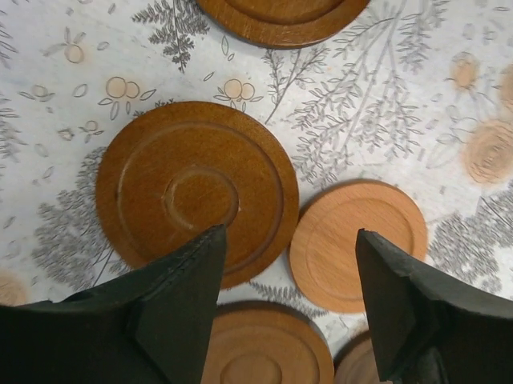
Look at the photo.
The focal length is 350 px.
Please indicate whether the ringed coaster at 196,172 is to the right or left of the gripper jaws in the image. Format: JSON

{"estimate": "left"}

To place the ringed coaster at 196,172 at the mid-brown coaster at 276,23, which direction across the image would it travel, left or right? Format: JSON

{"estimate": "right"}

Is the mid-brown coaster at 276,23 down or up from the ringed coaster at 196,172 as it appears in the image? Format: JSON

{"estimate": "up"}

Is it true that advancing the gripper 3 centimeters would make its fingertips overshoot the ringed coaster at 196,172? Format: JSON

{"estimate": false}

